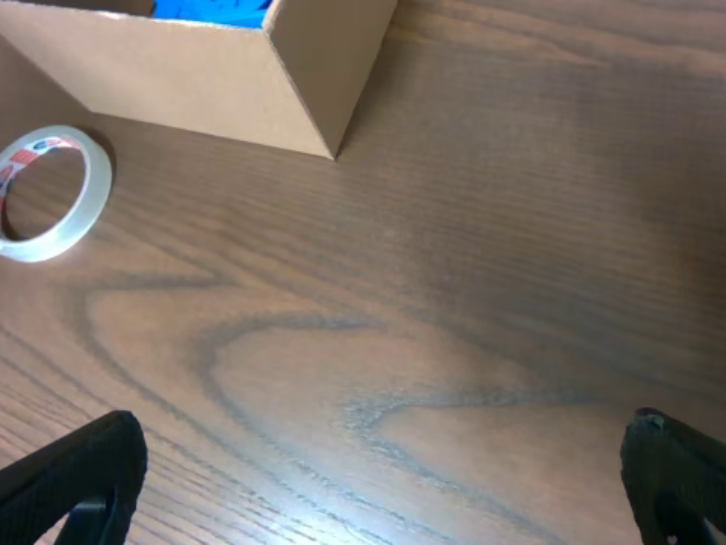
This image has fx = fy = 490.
The depth at the spot at pixel 397,165 is 28.0 centimetres.
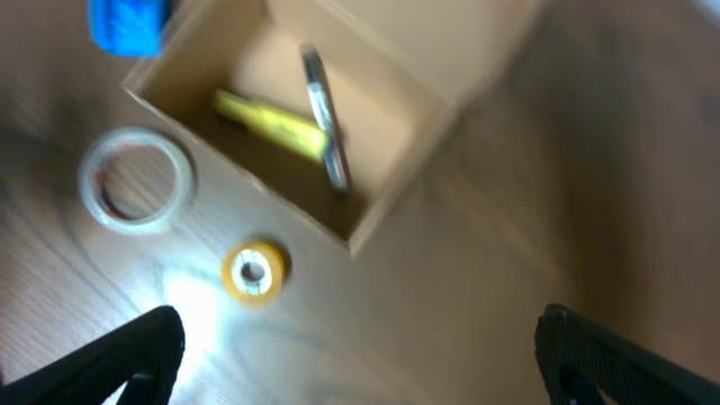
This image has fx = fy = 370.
The depth at the spot at pixel 527,330 is 36.7 centimetres.
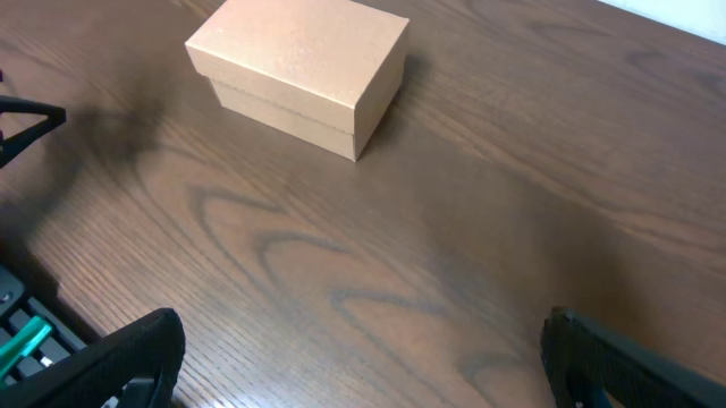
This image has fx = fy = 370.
The depth at the spot at pixel 369,173 is 42.3 centimetres.
